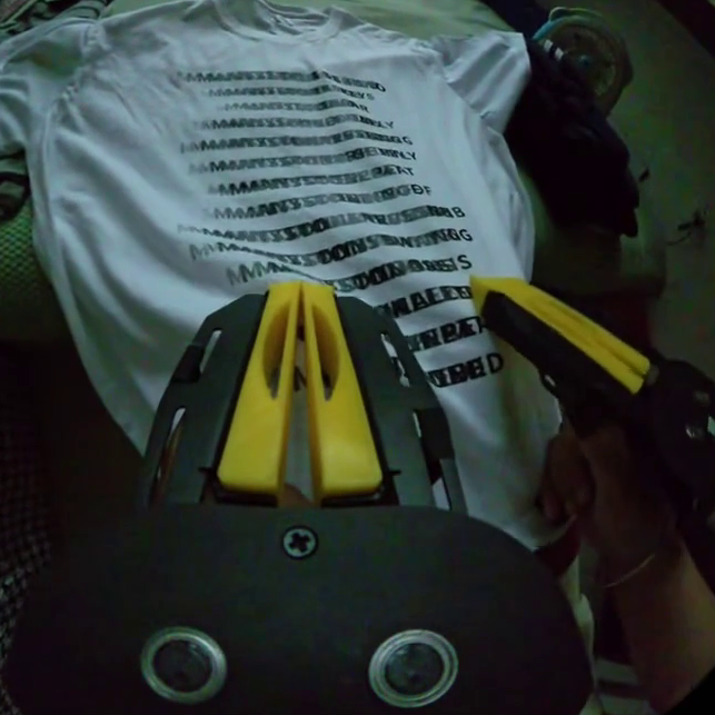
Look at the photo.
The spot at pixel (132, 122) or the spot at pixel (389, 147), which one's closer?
The spot at pixel (132, 122).
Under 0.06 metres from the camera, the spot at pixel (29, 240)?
No.
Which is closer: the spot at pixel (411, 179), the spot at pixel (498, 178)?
The spot at pixel (411, 179).
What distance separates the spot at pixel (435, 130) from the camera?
0.296 metres.
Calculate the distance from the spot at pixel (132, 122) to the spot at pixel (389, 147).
0.246 metres.
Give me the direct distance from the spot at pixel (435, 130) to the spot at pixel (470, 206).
0.110 metres.
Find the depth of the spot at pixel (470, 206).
0.283 metres.
